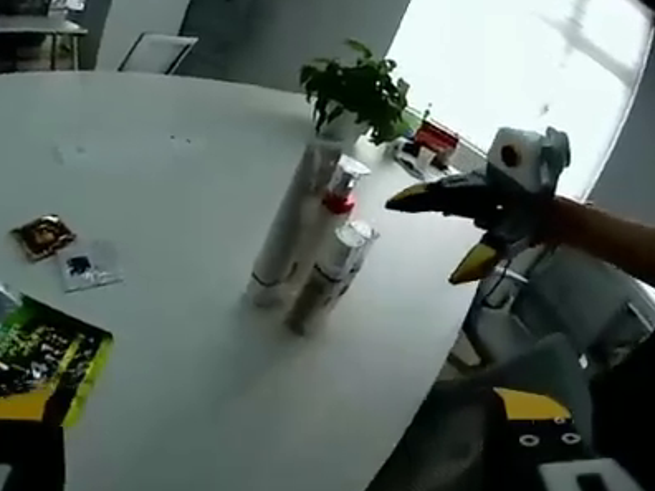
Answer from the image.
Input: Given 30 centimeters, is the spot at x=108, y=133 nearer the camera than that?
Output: no
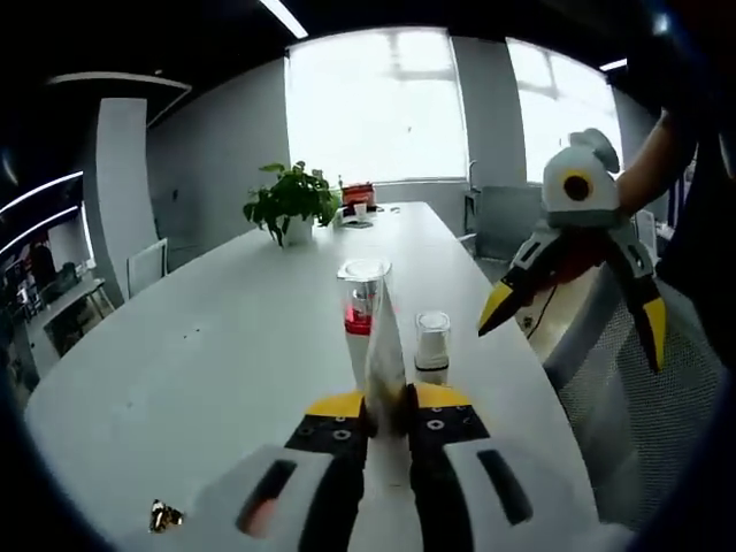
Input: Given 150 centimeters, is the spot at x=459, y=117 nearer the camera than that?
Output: no
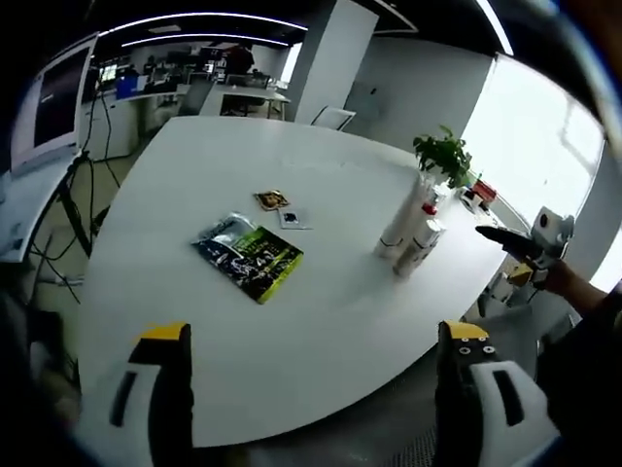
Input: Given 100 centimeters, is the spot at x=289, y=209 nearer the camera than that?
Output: yes
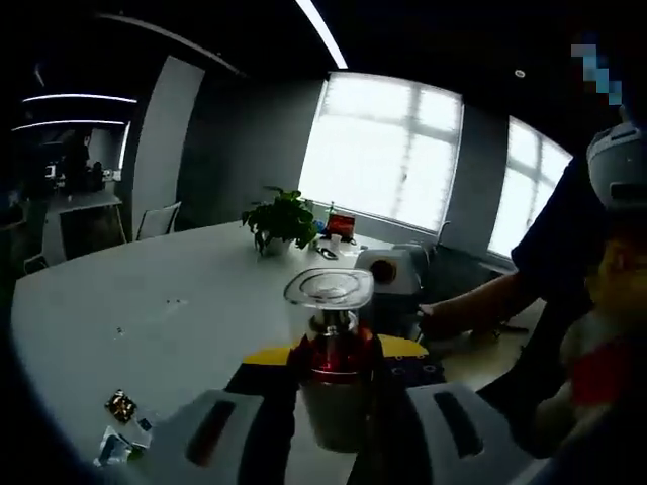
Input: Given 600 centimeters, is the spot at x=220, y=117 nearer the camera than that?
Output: yes
